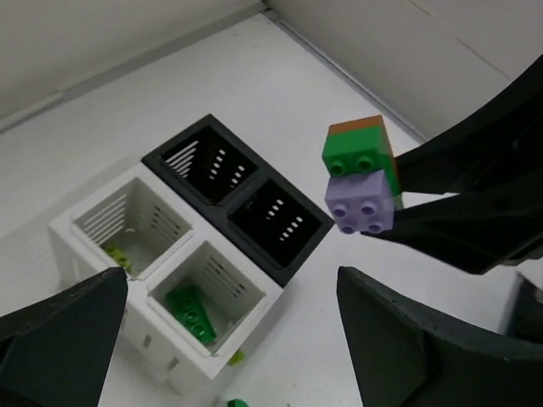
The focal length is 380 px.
Let me know whether the small purple brick near (358, 199) exceeds 2.1 cm in width. Yes or no? yes
What depth would a depth sensor at the camera report for the small purple brick near (358, 199)? 20.6 cm
